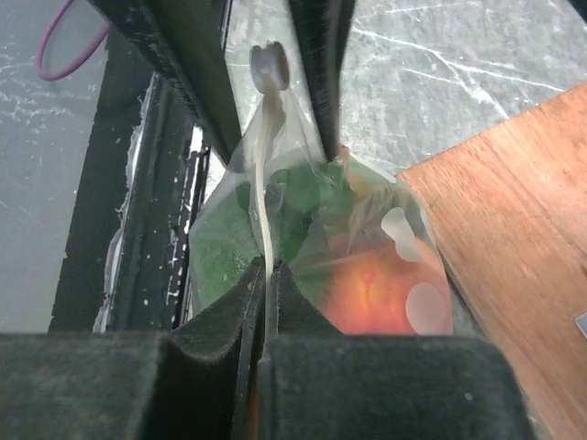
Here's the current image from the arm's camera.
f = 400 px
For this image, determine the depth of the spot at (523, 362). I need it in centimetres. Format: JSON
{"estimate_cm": 31.1}

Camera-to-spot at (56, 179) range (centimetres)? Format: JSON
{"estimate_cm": 38.9}

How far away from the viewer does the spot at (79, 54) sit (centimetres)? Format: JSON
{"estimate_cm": 42.8}

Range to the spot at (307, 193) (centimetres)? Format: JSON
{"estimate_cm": 16.1}

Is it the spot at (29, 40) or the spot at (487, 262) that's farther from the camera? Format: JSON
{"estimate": "spot at (29, 40)"}

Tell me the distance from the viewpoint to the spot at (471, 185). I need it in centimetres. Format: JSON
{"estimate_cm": 35.1}

